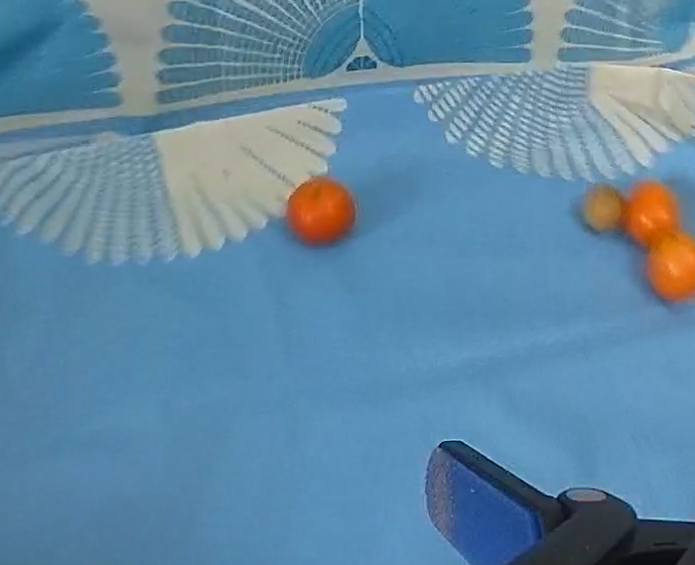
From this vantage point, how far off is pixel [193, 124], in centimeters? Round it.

roughly 47 cm

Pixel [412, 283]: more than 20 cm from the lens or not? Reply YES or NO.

YES

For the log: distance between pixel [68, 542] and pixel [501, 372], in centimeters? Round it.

roughly 23 cm

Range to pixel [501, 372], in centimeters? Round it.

roughly 37 cm

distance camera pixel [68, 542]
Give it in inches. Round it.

roughly 12 in

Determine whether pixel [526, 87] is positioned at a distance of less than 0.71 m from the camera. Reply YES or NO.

YES

